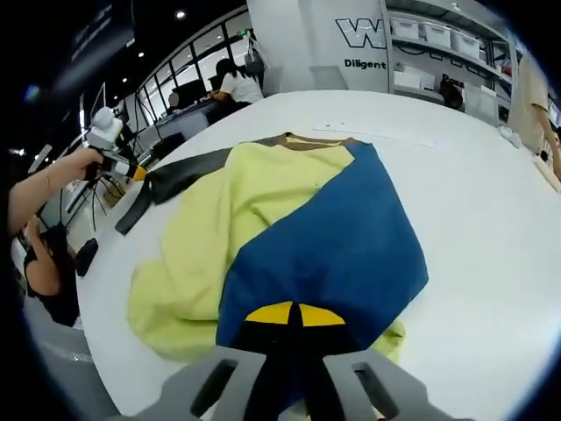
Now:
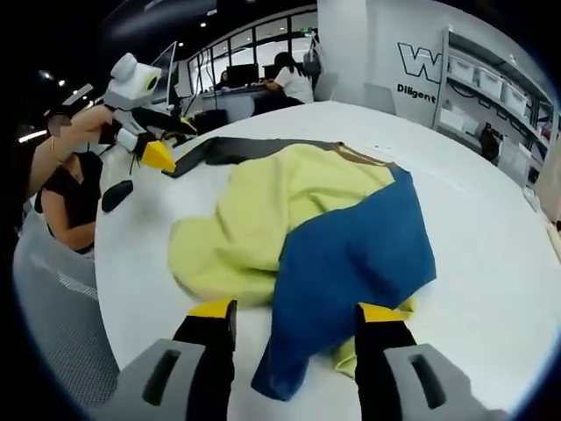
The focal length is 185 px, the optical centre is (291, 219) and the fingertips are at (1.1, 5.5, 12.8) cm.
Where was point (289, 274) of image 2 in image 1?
[232, 318]
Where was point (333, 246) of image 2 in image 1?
[281, 270]
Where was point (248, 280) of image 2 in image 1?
[197, 330]
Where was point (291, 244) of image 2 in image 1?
[231, 280]
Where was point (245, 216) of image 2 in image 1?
[186, 253]
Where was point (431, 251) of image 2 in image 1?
[417, 240]
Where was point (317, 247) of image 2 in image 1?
[259, 278]
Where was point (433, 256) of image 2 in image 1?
[421, 249]
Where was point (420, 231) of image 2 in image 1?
[396, 215]
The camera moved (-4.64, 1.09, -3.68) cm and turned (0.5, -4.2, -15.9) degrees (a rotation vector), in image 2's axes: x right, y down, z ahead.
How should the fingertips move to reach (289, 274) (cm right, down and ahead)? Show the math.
Match in image 1: (232, 318)
Lens distortion: too large to triangulate
Depth: about 14.2 cm
Right of the camera = (x - centre x) * depth / focal length = (289 - 291) * 14.2 / 185 = -0.2 cm
Down from the camera = (y - centre y) * depth / focal length = (274 - 219) * 14.2 / 185 = 4.2 cm
Offset = (right, down, depth) - fingertips = (-0.2, 4.2, 14.2) - (1.1, 5.5, 12.8) = (-1.3, -1.3, 1.4) cm
If I closed now, would that point be between the fingertips? maybe
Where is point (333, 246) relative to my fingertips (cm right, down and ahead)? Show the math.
Match in image 1: (281, 270)
Lens distortion: small
Without the rotation = (281, 270) rotated by (-0.5, 4.2, 15.9) degrees = (281, 269)
Shift in x = 281 - 333 = -52 px
Pixels from centre = 281 - 291 = -10 px
Depth = (focal length * move right - pixels from centre * move ahead) / shift = (185 * (-4.64) - (-10) * (-3.68)) / (-52) = (-858.4 - 36.8) / (-52) = -895.2 / (-52) = 17.2 cm
Right of the camera = (x - centre x) * depth / focal length = (333 - 291) * 17.2 / 185 = 3.9 cm
Down from the camera = (y - centre y) * depth / focal length = (246 - 219) * 17.2 / 185 = 2.5 cm
Offset = (right, down, depth) - fingertips = (3.9, 2.5, 17.2) - (1.1, 5.5, 12.8) = (2.8, -3.0, 4.4) cm
If I closed now, would that point be between the fingertips? no
